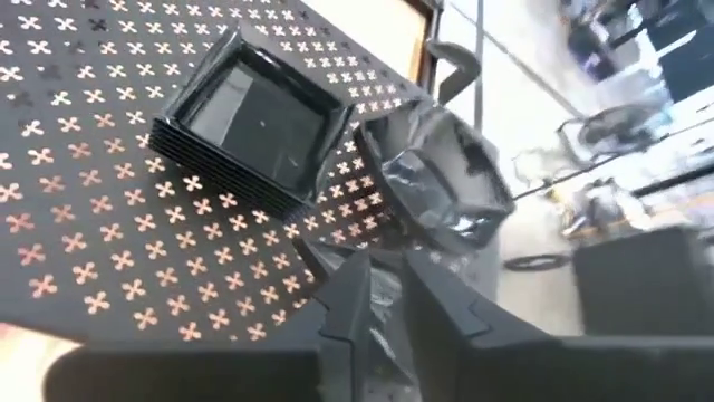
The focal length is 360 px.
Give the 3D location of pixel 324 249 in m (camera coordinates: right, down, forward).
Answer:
(-0.015, 0.022, 0.176)

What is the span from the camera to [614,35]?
3.56 m

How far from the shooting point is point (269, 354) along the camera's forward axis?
0.03 metres

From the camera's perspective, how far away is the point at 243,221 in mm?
160

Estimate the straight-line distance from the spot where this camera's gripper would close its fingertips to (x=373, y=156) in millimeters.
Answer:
80

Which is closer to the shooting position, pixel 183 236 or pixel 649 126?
pixel 183 236

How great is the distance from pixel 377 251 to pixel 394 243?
0.066 feet

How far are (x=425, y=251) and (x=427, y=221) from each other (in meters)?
0.03

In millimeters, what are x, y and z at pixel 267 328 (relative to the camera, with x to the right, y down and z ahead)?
(-36, 52, 150)

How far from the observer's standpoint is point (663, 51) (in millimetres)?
3514

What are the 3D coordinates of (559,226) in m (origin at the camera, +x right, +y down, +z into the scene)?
(1.258, 0.134, 2.205)

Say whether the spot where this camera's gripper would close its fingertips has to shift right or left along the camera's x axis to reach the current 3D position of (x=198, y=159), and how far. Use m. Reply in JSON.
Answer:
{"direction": "left", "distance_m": 0.067}

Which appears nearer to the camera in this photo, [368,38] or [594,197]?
[368,38]

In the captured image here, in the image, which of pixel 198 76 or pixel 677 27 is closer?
pixel 198 76

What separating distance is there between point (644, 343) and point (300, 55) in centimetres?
21.3

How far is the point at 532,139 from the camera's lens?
96.04 inches

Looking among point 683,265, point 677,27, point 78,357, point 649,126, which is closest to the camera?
point 78,357

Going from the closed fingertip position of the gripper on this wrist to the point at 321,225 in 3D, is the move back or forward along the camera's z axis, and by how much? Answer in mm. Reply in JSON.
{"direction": "forward", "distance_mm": 72}

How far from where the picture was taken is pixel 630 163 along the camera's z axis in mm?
2978

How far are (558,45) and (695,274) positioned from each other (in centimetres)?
246.3

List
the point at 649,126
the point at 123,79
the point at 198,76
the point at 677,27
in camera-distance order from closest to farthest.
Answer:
the point at 198,76, the point at 123,79, the point at 649,126, the point at 677,27

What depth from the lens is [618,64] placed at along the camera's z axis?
348.4 centimetres

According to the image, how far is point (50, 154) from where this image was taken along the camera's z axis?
128mm

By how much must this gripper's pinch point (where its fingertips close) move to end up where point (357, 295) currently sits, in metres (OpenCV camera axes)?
(-0.010, 0.000, -0.035)

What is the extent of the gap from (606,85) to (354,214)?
167.77 inches

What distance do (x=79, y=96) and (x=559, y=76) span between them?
3.63 meters

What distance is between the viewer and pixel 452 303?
0.07 meters
